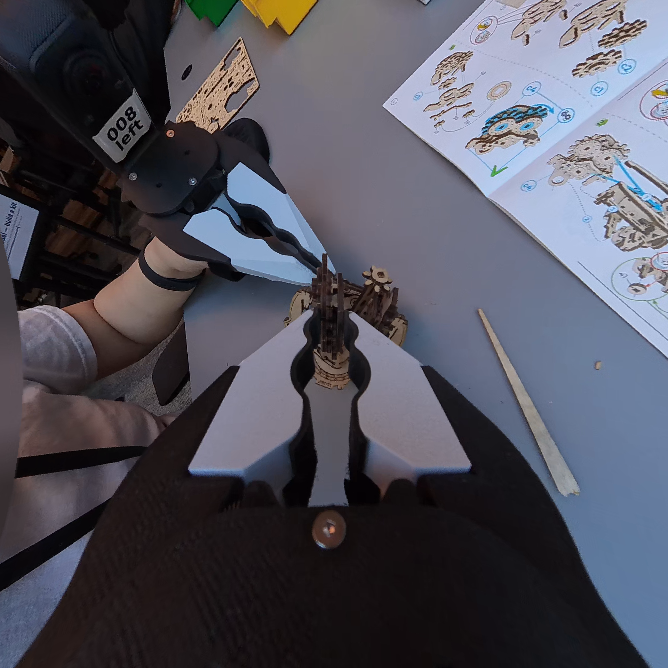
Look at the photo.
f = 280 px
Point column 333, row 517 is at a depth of 52 mm.
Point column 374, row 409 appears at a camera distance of 79 mm.
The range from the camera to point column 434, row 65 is 242 mm.
